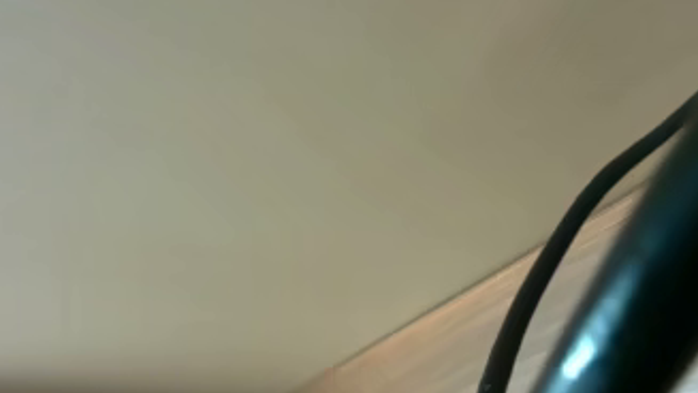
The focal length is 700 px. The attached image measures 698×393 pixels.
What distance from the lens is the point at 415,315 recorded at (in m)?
0.803

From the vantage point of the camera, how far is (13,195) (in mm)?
557

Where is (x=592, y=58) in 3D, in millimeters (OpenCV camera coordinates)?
(147, -83, 401)

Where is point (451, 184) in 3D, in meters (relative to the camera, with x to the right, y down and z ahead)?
(0.082, -0.009, 0.539)

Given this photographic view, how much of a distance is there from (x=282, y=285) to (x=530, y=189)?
29.3 centimetres

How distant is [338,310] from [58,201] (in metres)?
0.333

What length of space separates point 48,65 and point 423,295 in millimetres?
456

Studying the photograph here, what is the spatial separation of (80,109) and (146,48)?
0.081m

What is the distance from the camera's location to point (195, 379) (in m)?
1.045

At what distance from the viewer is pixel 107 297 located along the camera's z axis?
0.755m

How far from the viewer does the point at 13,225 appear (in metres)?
0.601

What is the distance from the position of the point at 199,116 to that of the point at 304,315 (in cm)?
38.9

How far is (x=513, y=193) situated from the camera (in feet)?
1.796

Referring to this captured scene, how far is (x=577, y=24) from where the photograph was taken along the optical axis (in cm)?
37.6

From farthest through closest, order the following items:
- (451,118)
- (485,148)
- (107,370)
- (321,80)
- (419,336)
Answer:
(107,370), (419,336), (485,148), (451,118), (321,80)

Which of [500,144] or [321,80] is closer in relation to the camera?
[321,80]

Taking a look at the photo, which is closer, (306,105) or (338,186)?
(306,105)

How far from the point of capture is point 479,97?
0.440 metres

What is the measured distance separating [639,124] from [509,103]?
0.326 feet

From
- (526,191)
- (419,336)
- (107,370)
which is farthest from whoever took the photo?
(107,370)

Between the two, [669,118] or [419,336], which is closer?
[669,118]

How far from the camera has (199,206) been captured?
0.572 meters

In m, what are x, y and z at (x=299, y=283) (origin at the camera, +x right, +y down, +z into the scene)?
(-0.046, 0.088, 0.716)
